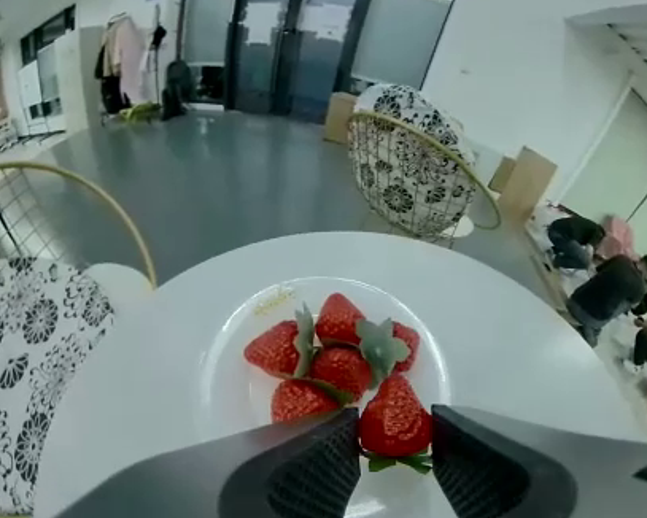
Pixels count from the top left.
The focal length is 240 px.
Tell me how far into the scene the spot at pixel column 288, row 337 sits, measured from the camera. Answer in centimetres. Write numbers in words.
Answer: Thirteen centimetres
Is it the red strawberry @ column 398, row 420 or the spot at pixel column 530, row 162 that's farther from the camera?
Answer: The spot at pixel column 530, row 162
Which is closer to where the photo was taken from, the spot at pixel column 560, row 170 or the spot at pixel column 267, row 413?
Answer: The spot at pixel column 267, row 413
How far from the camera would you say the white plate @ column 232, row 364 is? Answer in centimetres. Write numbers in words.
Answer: Fourteen centimetres
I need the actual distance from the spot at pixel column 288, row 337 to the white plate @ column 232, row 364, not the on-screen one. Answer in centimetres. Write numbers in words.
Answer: Four centimetres
